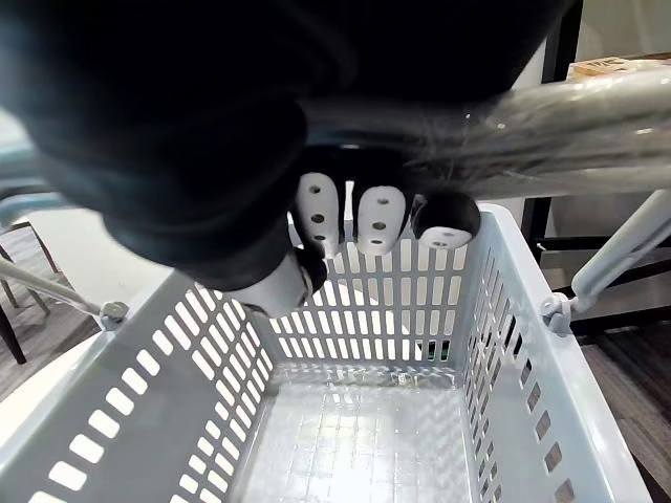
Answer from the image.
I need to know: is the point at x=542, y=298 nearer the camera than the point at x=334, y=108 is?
nope
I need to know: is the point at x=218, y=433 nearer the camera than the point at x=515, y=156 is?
nope
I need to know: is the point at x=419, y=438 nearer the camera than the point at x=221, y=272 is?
nope
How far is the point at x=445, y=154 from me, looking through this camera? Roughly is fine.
approx. 7 cm
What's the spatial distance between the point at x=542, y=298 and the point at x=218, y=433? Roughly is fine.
approx. 27 cm
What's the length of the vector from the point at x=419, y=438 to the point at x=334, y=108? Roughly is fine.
approx. 33 cm
